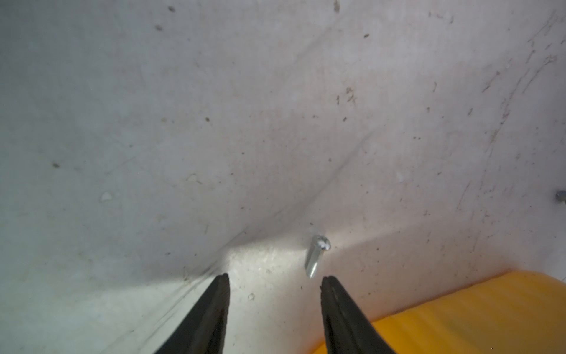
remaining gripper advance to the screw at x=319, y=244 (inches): 0.7
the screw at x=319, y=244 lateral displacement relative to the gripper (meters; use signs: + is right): 0.022
